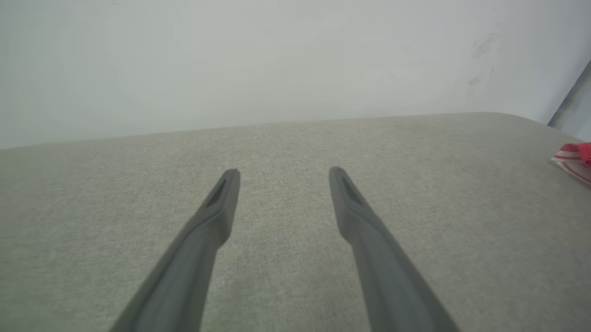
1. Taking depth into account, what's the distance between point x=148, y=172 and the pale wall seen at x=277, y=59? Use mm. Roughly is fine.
350 mm.
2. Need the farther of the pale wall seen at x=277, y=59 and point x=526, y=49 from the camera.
Point x=526, y=49.
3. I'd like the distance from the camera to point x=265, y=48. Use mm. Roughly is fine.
456 mm.
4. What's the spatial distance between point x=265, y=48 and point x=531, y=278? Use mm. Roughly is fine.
493 mm.
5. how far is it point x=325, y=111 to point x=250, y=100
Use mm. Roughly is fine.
188 mm.
